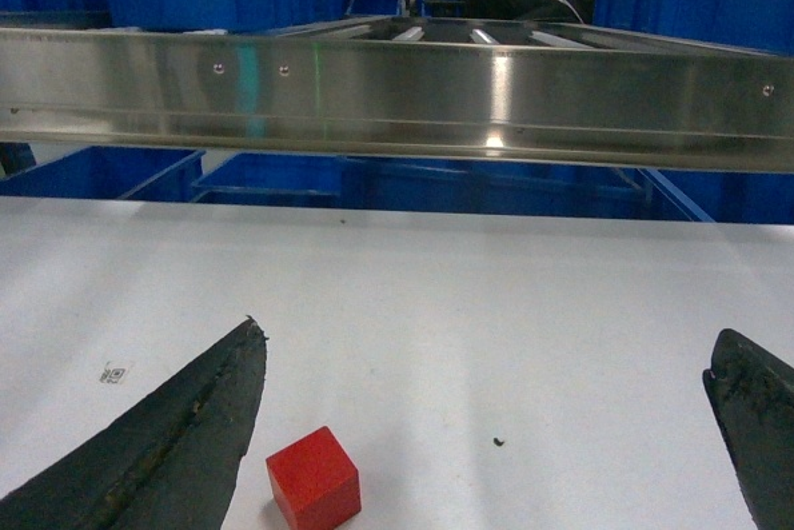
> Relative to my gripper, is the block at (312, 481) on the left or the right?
left
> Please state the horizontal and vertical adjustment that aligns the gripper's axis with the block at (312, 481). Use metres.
left 0.07 m, down 0.17 m
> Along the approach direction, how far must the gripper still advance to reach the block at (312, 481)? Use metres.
~0.09 m
